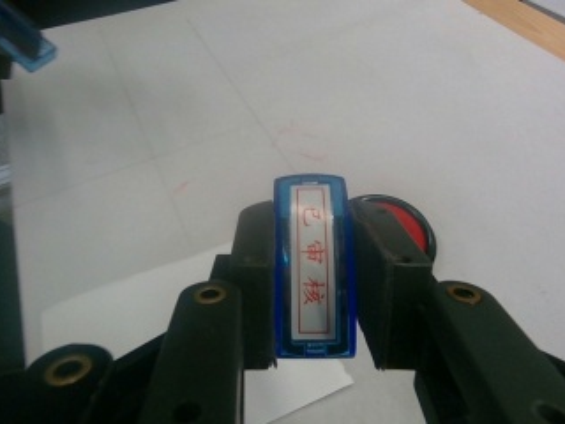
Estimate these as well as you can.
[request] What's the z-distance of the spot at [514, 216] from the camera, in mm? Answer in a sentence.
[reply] In camera coordinates, the spot at [514, 216] has a depth of 265 mm.
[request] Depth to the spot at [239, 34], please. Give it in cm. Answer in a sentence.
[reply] In this image, the depth of the spot at [239, 34] is roughly 41.1 cm.
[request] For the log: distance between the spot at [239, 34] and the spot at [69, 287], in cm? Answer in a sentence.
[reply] The vector from the spot at [239, 34] to the spot at [69, 287] has a length of 30.7 cm.
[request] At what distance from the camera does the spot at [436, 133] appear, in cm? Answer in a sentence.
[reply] The distance between the lens and the spot at [436, 133] is 31.7 cm.
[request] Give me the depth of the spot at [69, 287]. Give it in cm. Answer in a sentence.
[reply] In this image, the depth of the spot at [69, 287] is roughly 24.0 cm.
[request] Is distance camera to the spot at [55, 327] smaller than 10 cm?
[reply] nope
